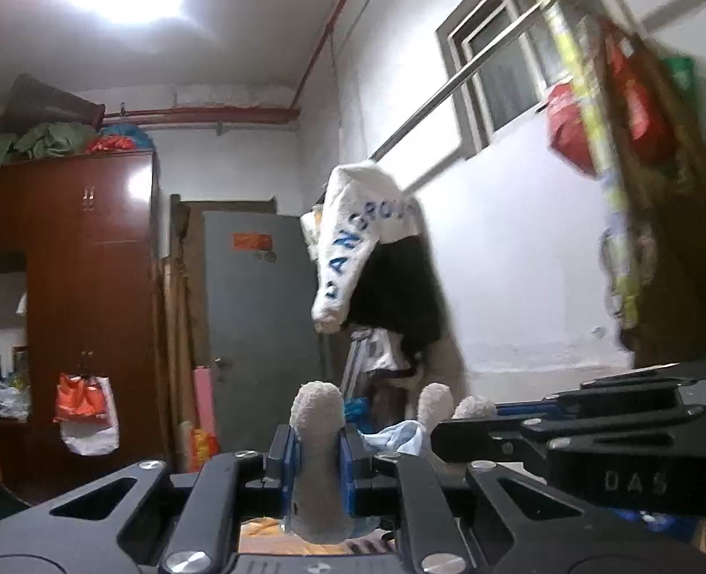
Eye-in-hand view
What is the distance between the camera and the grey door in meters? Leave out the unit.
2.73
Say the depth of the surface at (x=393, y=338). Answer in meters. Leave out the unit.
1.54
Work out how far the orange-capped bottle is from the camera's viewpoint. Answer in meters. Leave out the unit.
no orange-capped bottle in this image
